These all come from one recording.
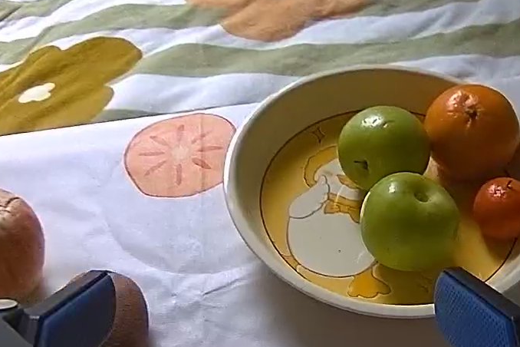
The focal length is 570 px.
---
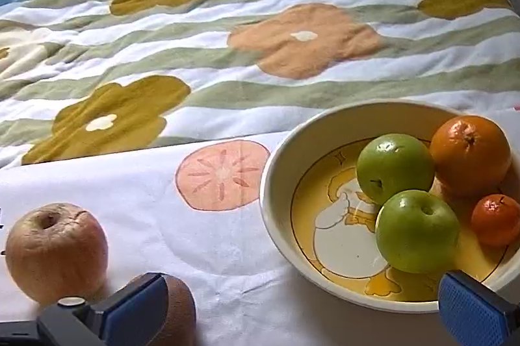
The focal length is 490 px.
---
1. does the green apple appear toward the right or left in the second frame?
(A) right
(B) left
(A)
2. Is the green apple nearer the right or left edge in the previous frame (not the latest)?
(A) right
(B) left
(A)
